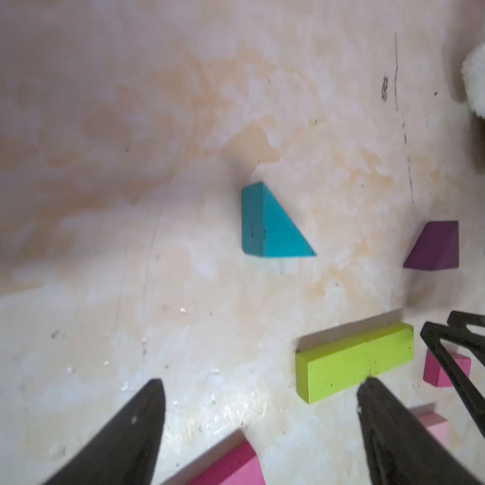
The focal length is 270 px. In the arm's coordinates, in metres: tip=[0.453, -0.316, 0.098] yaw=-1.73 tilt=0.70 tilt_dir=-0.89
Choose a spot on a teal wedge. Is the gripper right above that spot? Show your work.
Teal wedge: at (268, 226)
Spot straight below the gripper: (196, 332)
Gap right in the picture ≈ 0.033 m
Gap up in the picture ≈ 0.059 m
Picture right, in the arm's axes = (cos(yaw), sin(yaw)) = (cos(-1.73), sin(-1.73)) = (-0.159, -0.987)
Picture up, in the arm's axes = (-sin(yaw), cos(yaw)) = (0.987, -0.159)
Move = gap right · picture right + gap up · picture up = 0.033 · (-0.159, -0.987) + 0.059 · (0.987, -0.159) = (0.053, -0.042) m
Goal = tip + move = (0.453, -0.316) + (0.053, -0.042) = (0.506, -0.358) m
Length of the move = √(0.053² + (-0.042)²) = 0.068 m
Lined up (within 0.02 m)? 0.068 ≥ 0.02, so no
